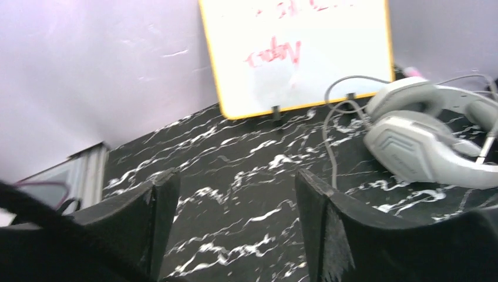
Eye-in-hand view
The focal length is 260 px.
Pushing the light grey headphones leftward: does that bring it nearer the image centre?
yes
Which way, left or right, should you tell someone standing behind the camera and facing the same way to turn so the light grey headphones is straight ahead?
right
